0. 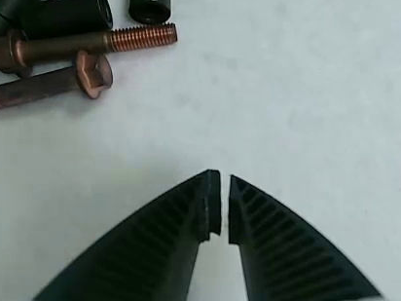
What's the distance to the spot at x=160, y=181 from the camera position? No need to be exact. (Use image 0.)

Around 7 in

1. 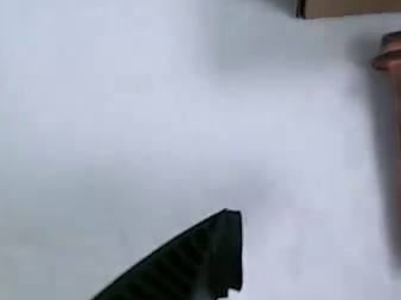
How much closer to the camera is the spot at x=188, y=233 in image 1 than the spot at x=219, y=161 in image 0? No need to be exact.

2 in

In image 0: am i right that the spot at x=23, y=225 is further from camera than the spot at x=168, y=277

Yes

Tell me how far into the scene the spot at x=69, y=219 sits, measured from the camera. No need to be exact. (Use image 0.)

Around 7 in

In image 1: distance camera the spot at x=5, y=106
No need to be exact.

Around 8 in

